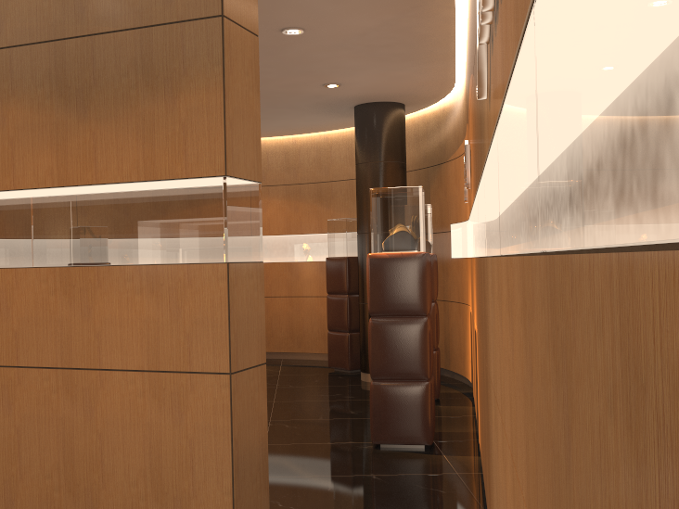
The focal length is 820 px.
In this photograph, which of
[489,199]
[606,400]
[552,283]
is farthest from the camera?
[489,199]

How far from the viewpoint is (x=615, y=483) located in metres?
0.70

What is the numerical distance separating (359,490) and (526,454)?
12.1ft

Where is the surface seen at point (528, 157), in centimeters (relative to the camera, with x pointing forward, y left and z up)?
(151, -34, 18)

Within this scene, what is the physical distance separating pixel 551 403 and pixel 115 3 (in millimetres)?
3454

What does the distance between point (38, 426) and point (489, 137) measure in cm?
270

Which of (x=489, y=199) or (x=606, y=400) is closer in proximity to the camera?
(x=606, y=400)

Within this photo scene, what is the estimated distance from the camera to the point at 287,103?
9639mm

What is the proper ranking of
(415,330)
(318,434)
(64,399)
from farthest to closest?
(318,434) → (415,330) → (64,399)

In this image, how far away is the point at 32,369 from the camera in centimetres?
415

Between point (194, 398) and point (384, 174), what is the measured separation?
621cm

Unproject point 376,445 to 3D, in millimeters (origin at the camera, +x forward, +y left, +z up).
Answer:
(6433, -283, -1490)

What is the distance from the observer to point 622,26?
0.65 metres

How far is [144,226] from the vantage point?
3945 mm

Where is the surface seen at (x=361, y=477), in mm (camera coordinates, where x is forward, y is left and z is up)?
(5496, -144, -1485)

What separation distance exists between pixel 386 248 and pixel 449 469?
171cm

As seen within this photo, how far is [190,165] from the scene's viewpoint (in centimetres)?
385

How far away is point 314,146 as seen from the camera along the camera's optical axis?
1202 cm

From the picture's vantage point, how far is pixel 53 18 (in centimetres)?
411

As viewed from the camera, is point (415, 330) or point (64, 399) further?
point (415, 330)

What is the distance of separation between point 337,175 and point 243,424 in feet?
26.8

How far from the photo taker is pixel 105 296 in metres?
4.01

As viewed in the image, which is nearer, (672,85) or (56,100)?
(672,85)
